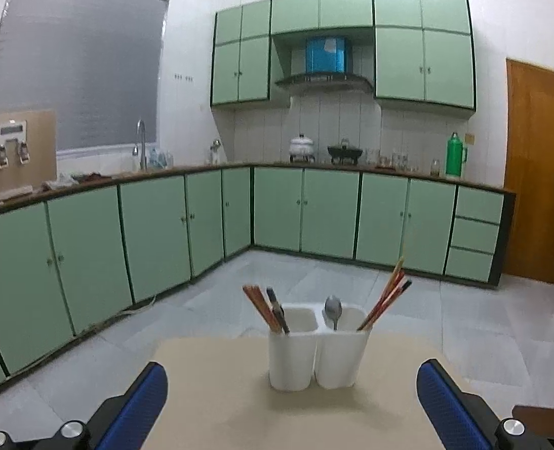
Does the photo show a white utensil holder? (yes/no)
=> Yes
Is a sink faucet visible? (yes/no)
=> Yes
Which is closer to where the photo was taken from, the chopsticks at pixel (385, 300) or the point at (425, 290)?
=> The chopsticks at pixel (385, 300)
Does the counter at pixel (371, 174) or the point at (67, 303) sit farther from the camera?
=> The counter at pixel (371, 174)
